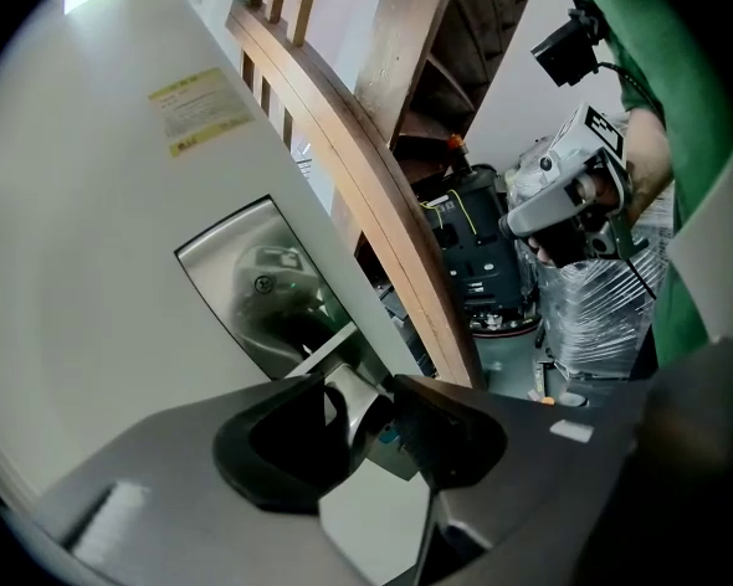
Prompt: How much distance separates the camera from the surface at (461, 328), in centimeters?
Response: 69.1 cm

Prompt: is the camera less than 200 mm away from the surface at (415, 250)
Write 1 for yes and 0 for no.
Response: 0

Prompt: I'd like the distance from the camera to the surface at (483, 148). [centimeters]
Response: 113.4 cm

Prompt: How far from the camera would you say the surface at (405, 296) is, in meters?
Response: 0.673 m

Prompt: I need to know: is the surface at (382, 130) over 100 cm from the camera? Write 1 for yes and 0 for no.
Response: 0

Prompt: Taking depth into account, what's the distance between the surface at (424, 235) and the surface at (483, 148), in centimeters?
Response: 136.1 cm

